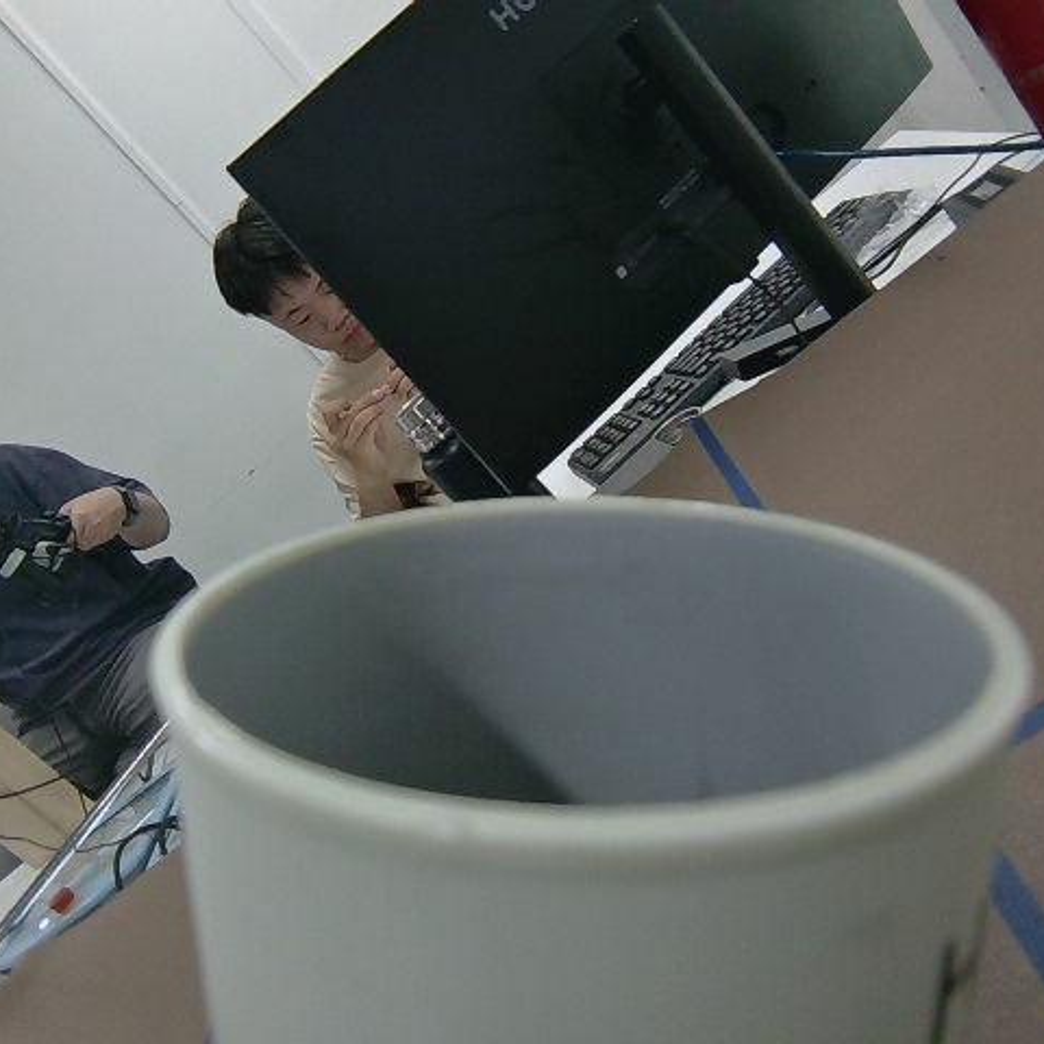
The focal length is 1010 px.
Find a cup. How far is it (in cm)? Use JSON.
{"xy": [540, 771], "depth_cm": 14.6}
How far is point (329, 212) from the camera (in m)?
0.706
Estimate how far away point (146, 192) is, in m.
2.445
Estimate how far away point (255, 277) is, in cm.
149.1
